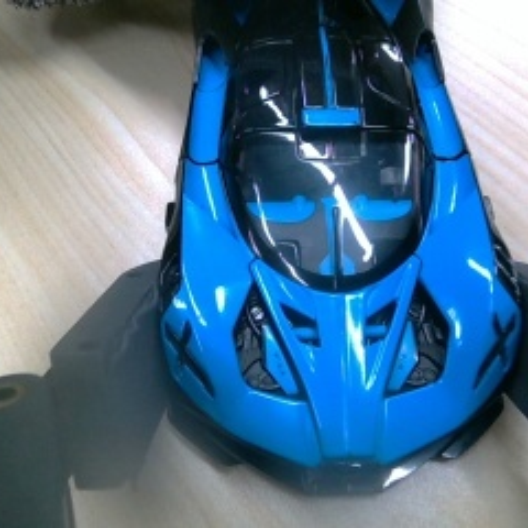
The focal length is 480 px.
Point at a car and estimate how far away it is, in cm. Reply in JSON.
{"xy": [339, 291], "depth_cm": 7.8}
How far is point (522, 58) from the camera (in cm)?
15.7
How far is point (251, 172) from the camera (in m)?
0.085
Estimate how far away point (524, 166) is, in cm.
13.3
